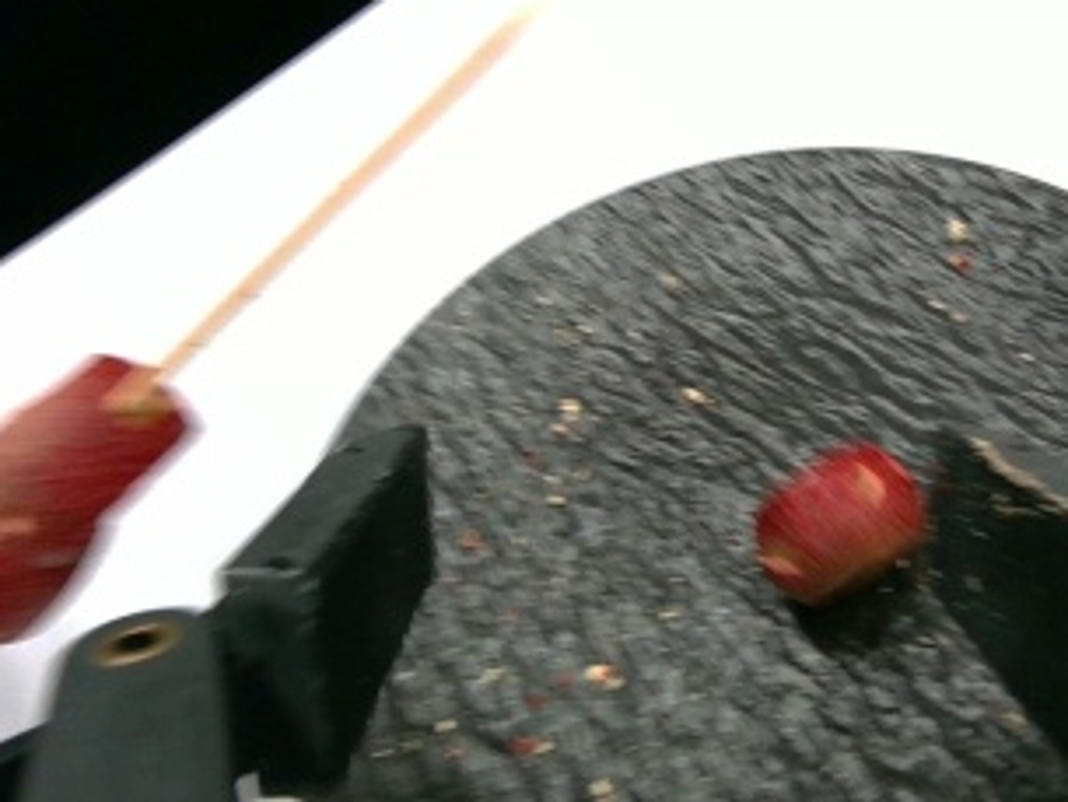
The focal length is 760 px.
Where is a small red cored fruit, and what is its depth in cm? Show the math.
Position in the image: (842, 520)
Endpoints: (767, 575), (909, 473)
Span in pixels = sqrt((909 - 767)^2 + (575 - 473)^2) = 175 px
Physical span ≈ 3.3 cm
Distance = focal length * physical span / span in pixels = 760 * 3.3 / 175 = 14.3 cm
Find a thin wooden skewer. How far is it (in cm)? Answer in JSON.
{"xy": [134, 397], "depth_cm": 11.3}
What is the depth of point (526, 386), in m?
0.21
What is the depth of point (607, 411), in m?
0.20
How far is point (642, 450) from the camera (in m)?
0.19
